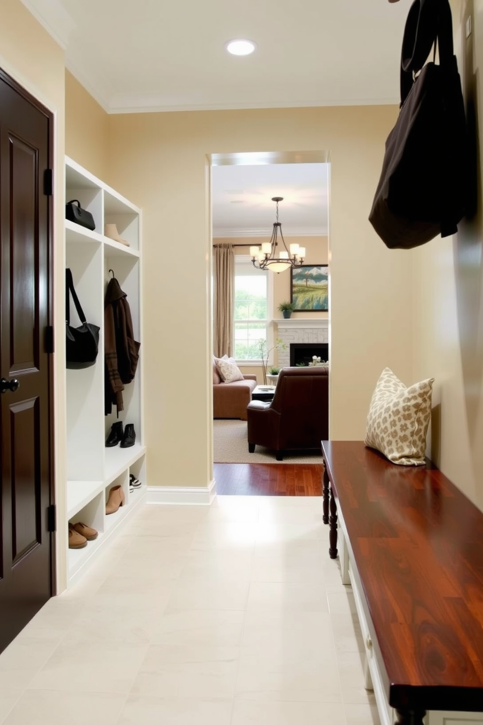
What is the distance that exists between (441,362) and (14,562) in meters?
1.95

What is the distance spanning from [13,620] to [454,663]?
67.4 inches

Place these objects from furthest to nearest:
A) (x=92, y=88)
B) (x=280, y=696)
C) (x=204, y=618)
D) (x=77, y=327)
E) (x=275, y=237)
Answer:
(x=275, y=237) > (x=92, y=88) > (x=77, y=327) > (x=204, y=618) > (x=280, y=696)

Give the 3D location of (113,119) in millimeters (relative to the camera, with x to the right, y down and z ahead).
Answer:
(-877, -1665, 3809)

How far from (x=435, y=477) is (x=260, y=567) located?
1017 mm

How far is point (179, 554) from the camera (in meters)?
2.92

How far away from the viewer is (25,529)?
217 cm

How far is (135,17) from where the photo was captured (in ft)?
9.16

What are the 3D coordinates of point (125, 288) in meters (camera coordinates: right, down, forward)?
(-0.78, -0.50, 3.75)

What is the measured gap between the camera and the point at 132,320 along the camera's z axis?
3.76m

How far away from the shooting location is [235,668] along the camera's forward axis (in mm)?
1908

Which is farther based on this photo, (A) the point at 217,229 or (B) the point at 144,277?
(A) the point at 217,229

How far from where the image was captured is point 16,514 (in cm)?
211

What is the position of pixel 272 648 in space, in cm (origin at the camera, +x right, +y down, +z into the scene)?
(11, 105, 203)

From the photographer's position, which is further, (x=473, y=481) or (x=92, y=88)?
(x=92, y=88)

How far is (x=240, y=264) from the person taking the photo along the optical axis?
917 cm

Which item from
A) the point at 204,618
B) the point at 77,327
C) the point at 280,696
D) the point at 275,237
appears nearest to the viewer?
the point at 280,696

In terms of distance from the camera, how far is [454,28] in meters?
2.19

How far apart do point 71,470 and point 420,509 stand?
1.88m

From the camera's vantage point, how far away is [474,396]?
193 cm

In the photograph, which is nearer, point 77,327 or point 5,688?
point 5,688

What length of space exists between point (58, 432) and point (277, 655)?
1277 mm

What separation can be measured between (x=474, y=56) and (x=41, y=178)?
1.70 m
